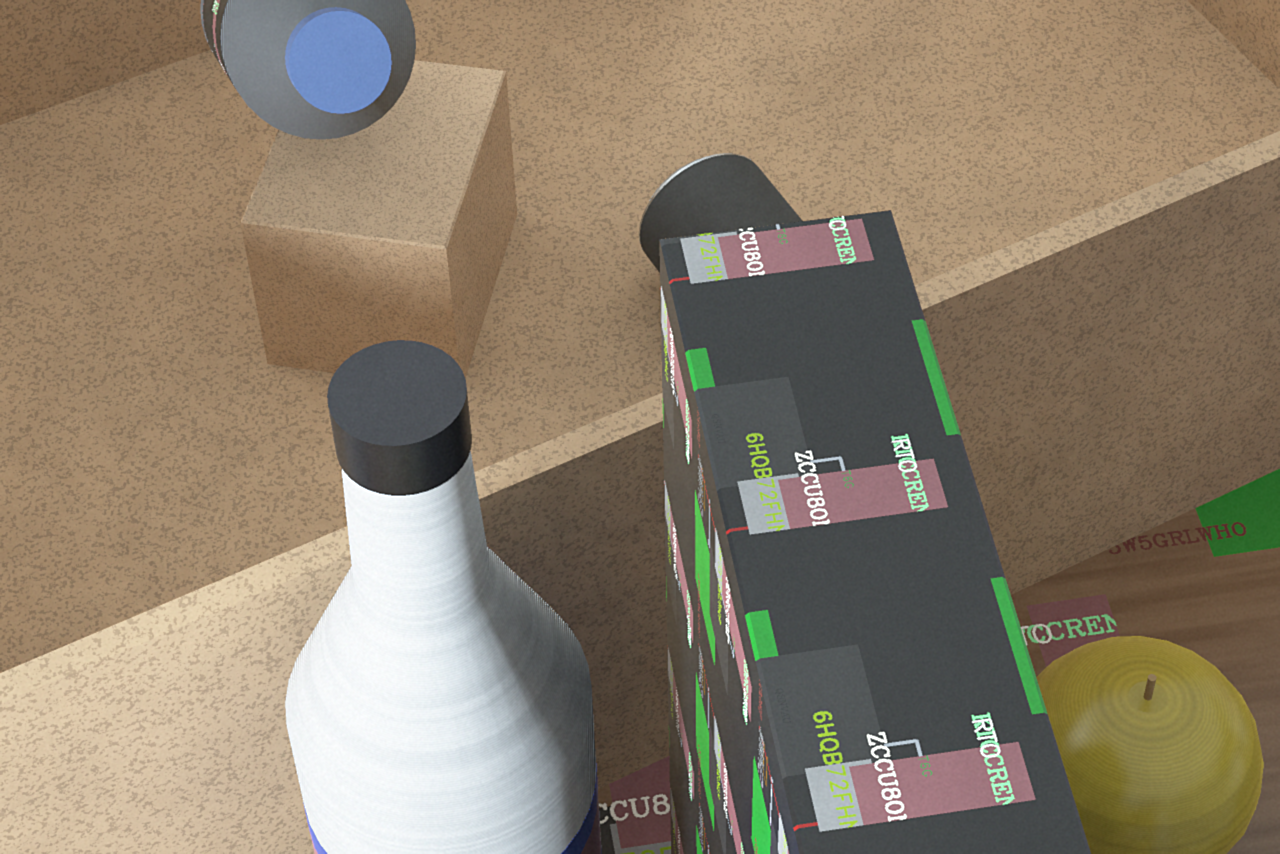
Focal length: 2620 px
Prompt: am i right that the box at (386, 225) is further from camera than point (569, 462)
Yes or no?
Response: Yes

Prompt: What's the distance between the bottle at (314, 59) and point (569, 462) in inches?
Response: Roughly 5.8 inches

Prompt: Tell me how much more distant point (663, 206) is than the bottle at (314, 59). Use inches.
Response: Roughly 7.3 inches

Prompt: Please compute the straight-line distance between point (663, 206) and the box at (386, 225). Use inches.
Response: Roughly 4.2 inches

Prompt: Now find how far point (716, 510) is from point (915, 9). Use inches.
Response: Roughly 22.5 inches

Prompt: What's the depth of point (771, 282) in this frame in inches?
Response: Roughly 23.2 inches

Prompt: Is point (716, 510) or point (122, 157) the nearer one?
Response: Point (716, 510)

